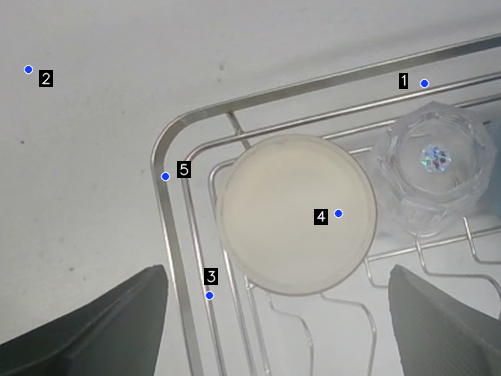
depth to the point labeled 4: 19.4 cm
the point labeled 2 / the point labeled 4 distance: 25.2 cm
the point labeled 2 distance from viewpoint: 34.0 cm
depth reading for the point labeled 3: 30.8 cm
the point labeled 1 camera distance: 30.5 cm
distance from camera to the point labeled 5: 32.0 cm
